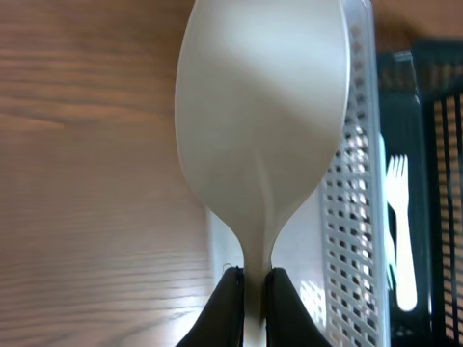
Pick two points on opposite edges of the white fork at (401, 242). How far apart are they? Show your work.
True size ≈ 16.4 cm
Edges: (395, 157), (406, 310)
Apparent size = √((406 - 395)² + (310 - 157)²) = 153 px
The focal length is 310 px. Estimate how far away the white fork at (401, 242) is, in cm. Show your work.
Depth = focal length × true size / apparent size = 310 × 16.4 / 153 = 33.2 cm
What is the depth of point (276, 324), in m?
0.06
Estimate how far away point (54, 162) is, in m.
0.27
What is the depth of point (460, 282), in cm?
30.2
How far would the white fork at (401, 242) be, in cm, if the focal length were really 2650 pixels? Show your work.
Depth = focal length × true size / apparent size = 2650 × 16.4 / 153 = 284.1 cm
